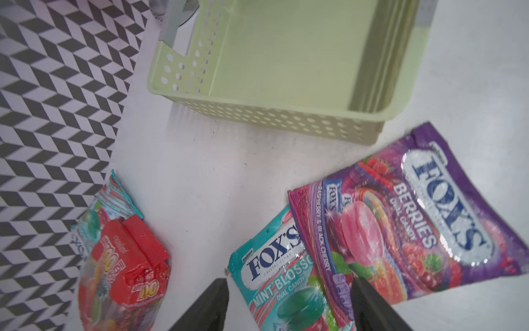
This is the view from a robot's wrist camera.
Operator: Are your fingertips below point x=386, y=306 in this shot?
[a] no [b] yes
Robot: a
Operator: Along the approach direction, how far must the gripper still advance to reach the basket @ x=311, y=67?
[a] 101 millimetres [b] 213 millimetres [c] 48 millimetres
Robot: b
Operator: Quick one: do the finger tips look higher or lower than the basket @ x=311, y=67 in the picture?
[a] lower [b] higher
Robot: a
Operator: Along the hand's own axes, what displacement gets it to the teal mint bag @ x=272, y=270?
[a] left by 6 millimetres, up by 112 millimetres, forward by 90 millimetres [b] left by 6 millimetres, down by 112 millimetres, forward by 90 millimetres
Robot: b
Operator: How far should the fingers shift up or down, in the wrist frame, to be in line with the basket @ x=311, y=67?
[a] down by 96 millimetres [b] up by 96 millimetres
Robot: b
